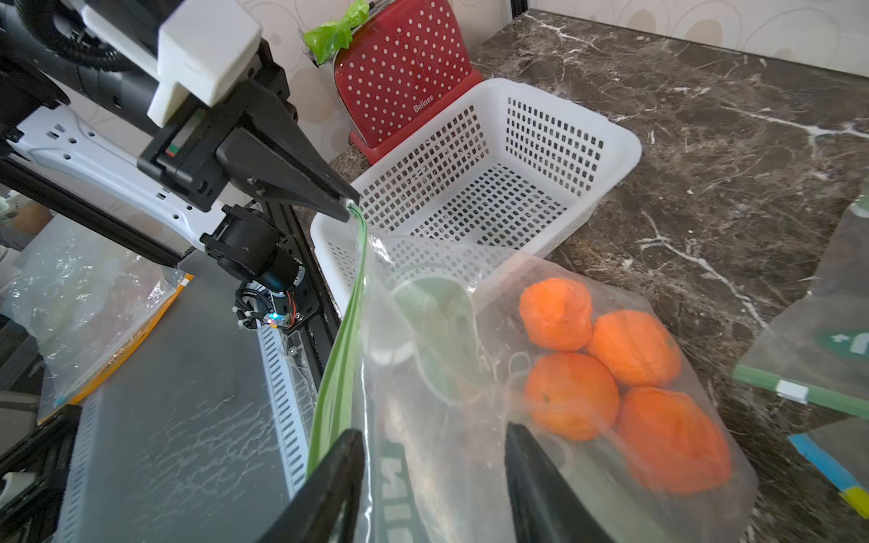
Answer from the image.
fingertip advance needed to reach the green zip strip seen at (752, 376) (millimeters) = 120
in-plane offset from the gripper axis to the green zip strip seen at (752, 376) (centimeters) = 25 right / 9 down
